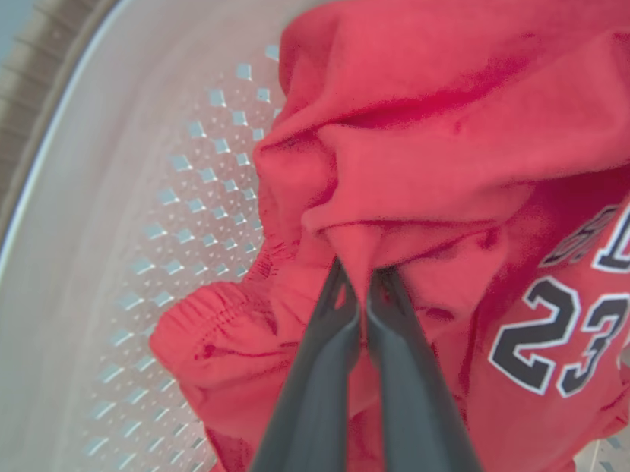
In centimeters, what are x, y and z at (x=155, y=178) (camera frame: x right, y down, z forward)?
(-5.4, -2.0, 13.7)

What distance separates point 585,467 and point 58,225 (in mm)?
237

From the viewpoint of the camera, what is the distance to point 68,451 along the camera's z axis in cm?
13.5

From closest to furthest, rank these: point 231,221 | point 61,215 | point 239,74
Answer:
point 61,215
point 239,74
point 231,221

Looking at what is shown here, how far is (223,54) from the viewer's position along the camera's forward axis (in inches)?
5.01

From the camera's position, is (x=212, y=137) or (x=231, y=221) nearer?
(x=212, y=137)

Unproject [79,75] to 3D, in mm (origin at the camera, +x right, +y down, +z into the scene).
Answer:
(-61, -42, 104)

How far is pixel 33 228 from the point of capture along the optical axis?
0.356 ft

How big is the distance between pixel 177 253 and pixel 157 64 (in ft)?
0.238

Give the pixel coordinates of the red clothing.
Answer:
[495,109]

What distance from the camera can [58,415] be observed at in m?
0.130

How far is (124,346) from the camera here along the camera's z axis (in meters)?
0.149

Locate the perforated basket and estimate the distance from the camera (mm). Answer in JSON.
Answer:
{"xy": [77, 223], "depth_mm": 119}

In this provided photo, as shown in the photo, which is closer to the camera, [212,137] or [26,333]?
[26,333]

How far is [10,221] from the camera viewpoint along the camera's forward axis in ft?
0.339

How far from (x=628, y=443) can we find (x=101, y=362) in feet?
0.707

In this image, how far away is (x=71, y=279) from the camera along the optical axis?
0.123 meters

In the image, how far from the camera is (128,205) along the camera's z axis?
13.2cm

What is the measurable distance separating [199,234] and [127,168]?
0.151 feet
